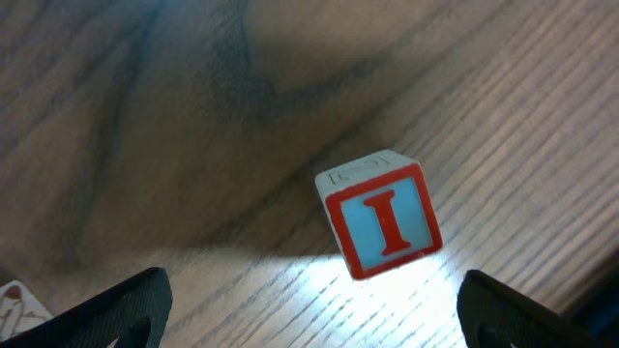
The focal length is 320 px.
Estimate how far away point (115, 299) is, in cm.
7.4
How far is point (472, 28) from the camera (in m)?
0.112
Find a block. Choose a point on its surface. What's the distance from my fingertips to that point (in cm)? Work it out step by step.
Where the fingertips would meet: pixel (308, 285), depth ≈ 9.5 cm
Block: pixel (372, 189), depth ≈ 8.8 cm
Forward = object depth - fingertip depth = 8.8 - 9.5 = -0.7 cm
Right of the fingertips ≈ 1.8 cm
Down from the fingertips ≈ -2.9 cm
Distance = √(forward² + right² + down²) = √((-0.7)² + 1.8² + (-2.9)²) = 3.5 cm
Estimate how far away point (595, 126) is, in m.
0.122
